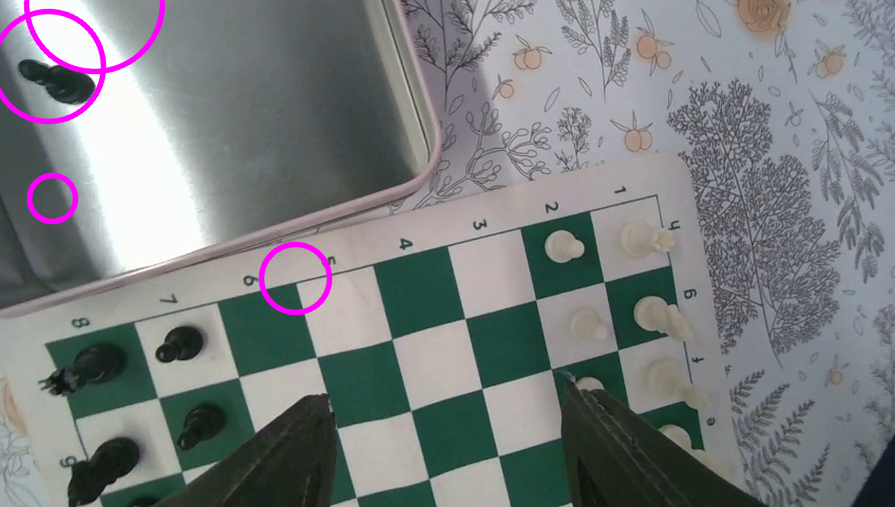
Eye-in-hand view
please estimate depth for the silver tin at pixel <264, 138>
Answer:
about 8.1 in
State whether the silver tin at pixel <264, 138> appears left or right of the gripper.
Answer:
left
